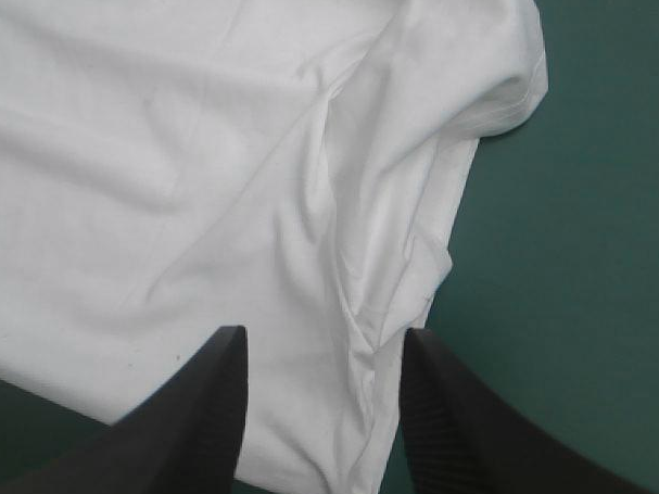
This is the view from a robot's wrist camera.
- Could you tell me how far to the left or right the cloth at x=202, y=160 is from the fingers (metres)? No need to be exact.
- Something like 0.07 metres to the left.
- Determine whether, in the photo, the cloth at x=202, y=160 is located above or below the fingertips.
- The cloth at x=202, y=160 appears above the fingertips in the photo.
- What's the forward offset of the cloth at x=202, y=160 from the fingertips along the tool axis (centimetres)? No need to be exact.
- The cloth at x=202, y=160 is 20 centimetres ahead.
